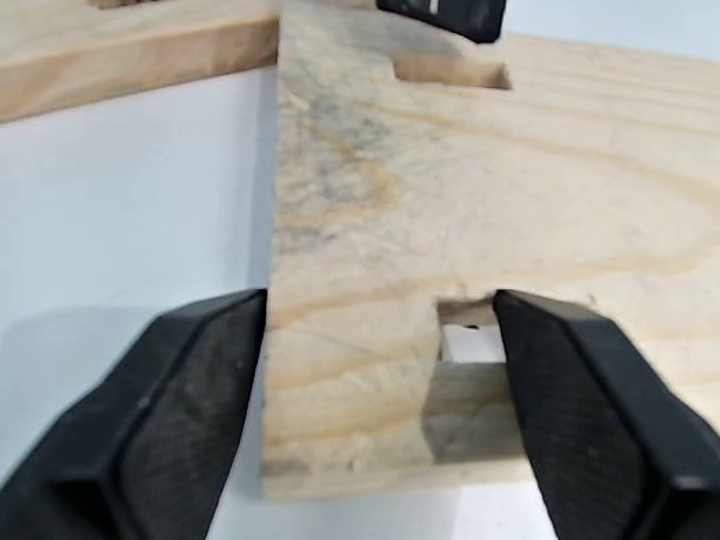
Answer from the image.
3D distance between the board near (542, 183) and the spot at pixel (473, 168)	20 mm
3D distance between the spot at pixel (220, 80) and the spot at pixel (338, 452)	143 mm
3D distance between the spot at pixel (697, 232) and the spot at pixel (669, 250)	13 mm
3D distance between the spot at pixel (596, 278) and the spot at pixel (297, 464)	84 mm
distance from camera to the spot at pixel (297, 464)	77 mm
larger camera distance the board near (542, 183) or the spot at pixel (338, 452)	The board near (542, 183)
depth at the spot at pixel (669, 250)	113 mm
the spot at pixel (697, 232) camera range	117 mm
